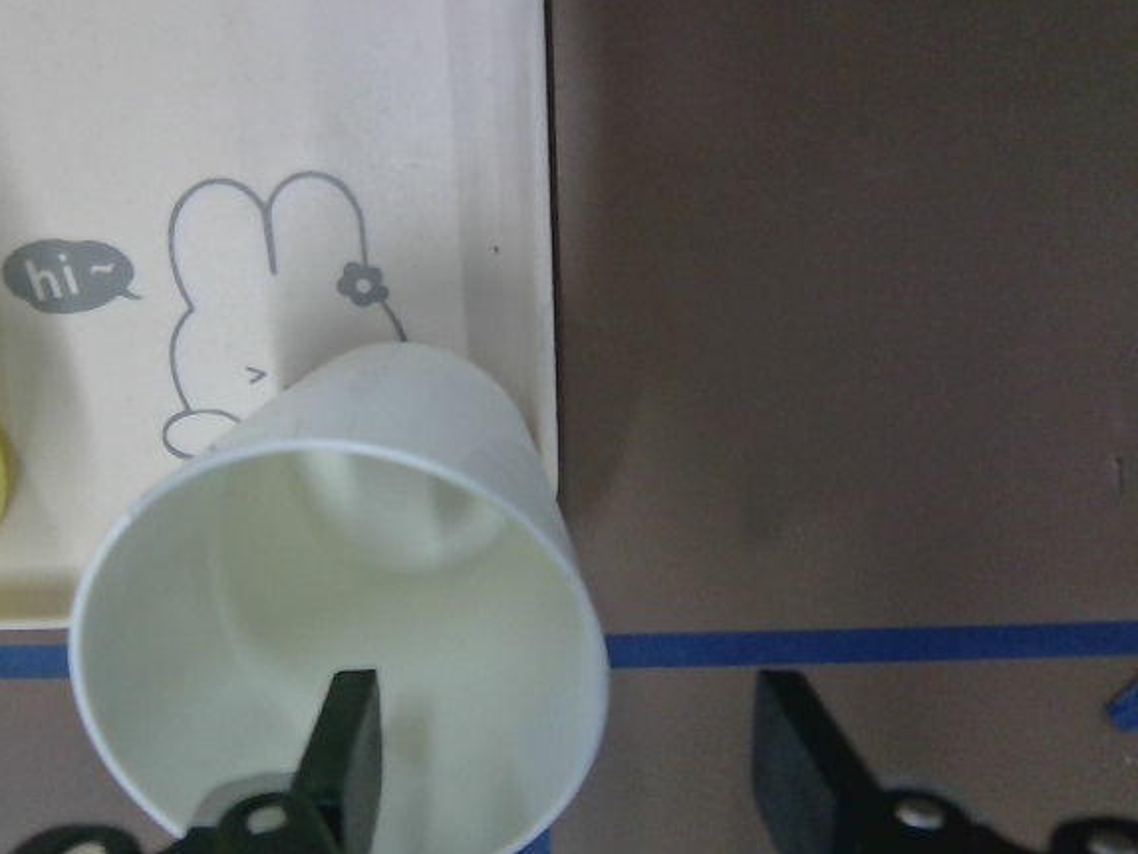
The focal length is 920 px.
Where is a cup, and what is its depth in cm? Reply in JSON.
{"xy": [372, 523], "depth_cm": 21.2}
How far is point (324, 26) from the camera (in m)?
0.181
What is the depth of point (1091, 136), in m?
0.187
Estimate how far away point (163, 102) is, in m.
0.186
